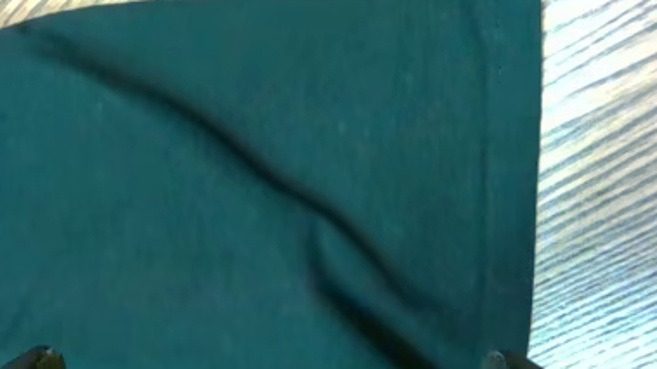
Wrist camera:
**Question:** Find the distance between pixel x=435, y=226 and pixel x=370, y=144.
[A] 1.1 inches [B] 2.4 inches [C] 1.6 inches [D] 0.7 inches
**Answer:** C

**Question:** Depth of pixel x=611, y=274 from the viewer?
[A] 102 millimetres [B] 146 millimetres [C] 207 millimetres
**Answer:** C

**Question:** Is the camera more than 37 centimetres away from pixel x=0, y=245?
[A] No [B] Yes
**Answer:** A

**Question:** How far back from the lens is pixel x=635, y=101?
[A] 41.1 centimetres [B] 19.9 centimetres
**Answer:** B

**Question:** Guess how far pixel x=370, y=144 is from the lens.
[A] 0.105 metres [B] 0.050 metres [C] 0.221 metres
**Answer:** C

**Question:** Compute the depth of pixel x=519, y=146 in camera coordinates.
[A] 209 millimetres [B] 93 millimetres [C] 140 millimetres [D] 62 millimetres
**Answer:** A

